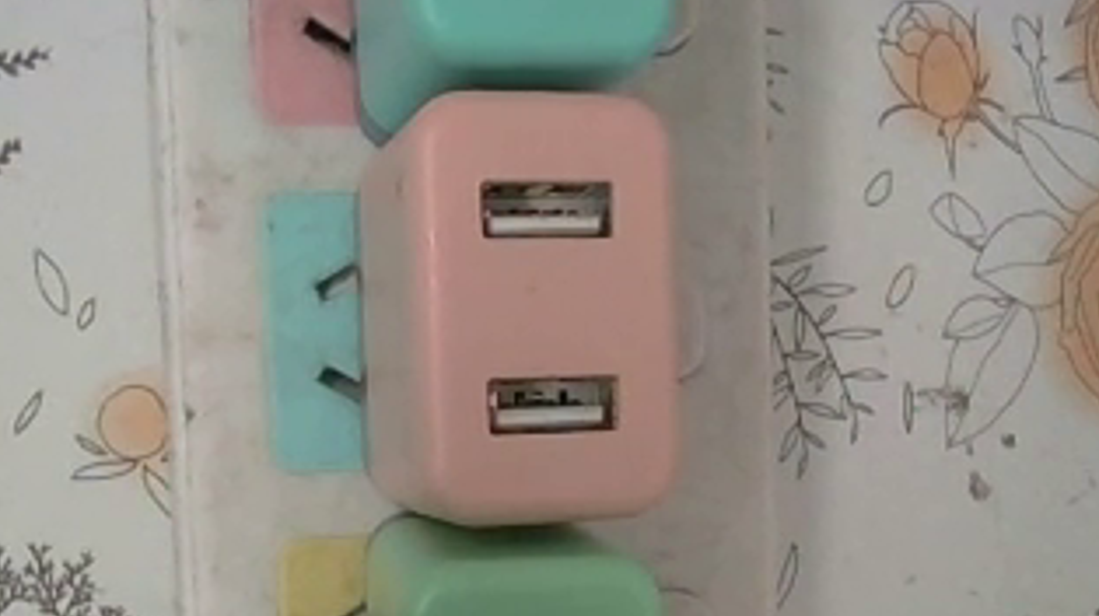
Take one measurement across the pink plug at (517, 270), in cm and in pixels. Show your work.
Actual size ≈ 3.9 cm
Edges: (511, 94), (528, 524)
Apparent size = √((528 − 511)² + (524 − 94)²) = 430 px
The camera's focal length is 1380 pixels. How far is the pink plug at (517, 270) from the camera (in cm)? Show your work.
Distance from the camera = focal length × actual size ÷ apparent size = 1380 × 3.9 ÷ 430 = 12.5 cm
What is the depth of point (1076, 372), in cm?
22.5
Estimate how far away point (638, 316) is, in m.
0.129
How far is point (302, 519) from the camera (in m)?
0.169
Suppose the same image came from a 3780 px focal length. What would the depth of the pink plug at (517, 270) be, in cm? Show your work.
Distance from the camera = focal length × actual size ÷ apparent size = 3780 × 3.9 ÷ 430 = 34.3 cm
